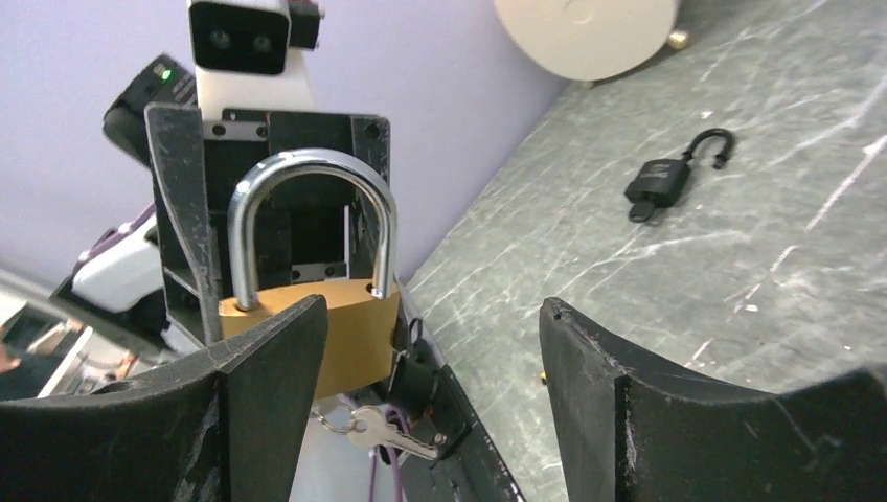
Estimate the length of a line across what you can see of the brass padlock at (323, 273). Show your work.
Physical size ≈ 5.8 cm
Endpoints: (231, 265), (394, 280)
Size in the image = √((394 − 231)² + (280 − 265)²) = 164 px
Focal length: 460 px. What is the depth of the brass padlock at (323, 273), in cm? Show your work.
Distance = focal length × physical size ÷ size in the image = 460 × 5.8 ÷ 164 = 16.3 cm
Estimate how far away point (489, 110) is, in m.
0.793
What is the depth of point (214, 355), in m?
0.093
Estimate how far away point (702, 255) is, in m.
0.421
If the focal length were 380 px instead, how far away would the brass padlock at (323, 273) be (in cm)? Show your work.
Distance = focal length × physical size ÷ size in the image = 380 × 5.8 ÷ 164 = 13.4 cm
